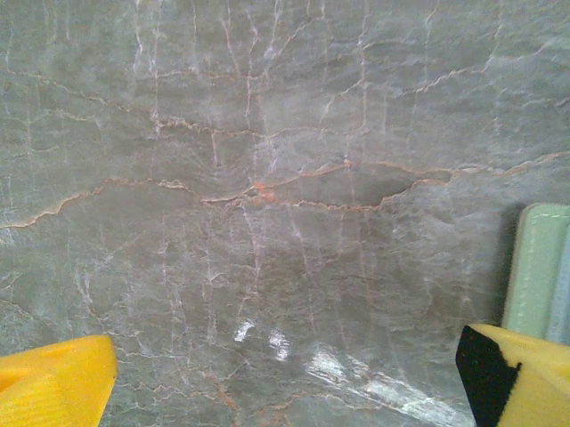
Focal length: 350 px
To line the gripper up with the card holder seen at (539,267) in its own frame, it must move 1 cm up.
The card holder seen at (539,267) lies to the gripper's right.
